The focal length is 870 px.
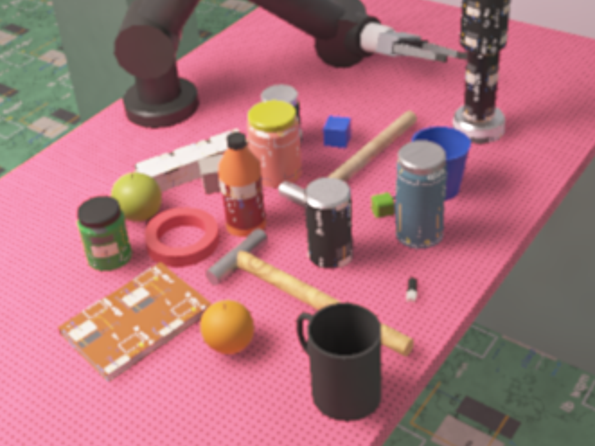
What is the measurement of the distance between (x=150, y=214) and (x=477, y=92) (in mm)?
564

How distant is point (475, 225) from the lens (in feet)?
4.339

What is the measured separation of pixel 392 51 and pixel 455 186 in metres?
0.338

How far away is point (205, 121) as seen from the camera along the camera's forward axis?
1.580 m

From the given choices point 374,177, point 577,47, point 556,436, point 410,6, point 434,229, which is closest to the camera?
point 434,229

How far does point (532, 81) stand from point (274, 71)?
1.602ft

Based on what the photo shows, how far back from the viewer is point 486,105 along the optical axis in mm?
1441

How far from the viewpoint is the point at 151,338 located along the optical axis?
1.162m

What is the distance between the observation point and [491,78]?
1.410 metres

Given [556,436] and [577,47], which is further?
[556,436]

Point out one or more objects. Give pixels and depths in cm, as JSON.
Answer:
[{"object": "can", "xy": [486, 13], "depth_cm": 132.1}, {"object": "bottle", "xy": [241, 187], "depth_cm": 126.8}]

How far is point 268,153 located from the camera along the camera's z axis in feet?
4.482

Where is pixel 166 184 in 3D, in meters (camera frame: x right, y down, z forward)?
(-0.215, -0.063, 1.421)

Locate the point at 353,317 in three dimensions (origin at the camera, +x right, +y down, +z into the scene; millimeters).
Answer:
(67, 113, 1069)

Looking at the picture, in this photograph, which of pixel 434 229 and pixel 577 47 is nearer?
pixel 434 229

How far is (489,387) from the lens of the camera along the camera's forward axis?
2.241m

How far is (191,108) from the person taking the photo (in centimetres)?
157.9

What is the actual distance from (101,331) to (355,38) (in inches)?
30.29
